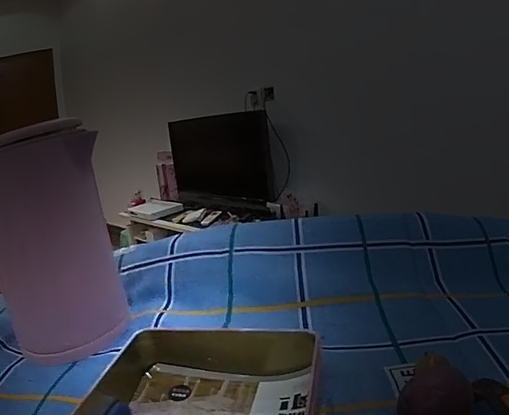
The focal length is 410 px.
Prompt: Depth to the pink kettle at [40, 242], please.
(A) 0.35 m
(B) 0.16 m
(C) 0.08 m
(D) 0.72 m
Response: A

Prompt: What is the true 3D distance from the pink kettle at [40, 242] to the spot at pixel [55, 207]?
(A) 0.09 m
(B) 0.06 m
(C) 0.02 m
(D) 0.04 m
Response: D

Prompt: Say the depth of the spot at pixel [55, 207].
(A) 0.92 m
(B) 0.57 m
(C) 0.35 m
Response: C

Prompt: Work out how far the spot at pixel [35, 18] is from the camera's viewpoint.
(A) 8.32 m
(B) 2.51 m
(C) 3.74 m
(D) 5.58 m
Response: C

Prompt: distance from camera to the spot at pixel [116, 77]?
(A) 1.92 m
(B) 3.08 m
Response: B

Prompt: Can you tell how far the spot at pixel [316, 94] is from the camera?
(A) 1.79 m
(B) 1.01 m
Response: A

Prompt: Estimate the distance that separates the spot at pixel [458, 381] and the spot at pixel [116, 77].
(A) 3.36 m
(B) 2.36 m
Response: A

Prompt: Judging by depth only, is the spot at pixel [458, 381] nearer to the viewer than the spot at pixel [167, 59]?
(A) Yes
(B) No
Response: A

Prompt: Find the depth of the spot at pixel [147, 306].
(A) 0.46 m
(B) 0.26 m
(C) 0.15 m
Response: A

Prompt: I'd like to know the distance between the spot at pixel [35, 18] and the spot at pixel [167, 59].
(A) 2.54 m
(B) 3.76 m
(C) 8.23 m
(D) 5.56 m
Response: A

